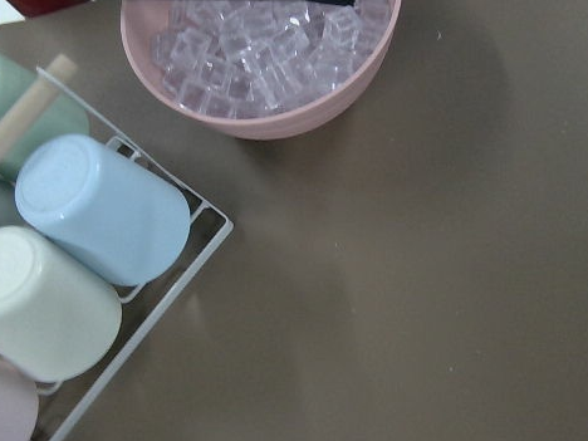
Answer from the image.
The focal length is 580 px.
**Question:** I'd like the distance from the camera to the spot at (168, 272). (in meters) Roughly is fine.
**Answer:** 0.45 m

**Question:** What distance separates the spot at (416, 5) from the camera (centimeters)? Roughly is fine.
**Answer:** 48 cm

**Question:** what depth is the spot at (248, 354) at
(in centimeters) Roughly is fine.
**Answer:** 43 cm

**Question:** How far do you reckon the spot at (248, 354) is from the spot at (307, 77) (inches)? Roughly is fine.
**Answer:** 8 in

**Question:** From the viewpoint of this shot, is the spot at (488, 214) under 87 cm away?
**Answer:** yes

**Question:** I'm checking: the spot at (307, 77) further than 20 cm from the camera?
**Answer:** yes

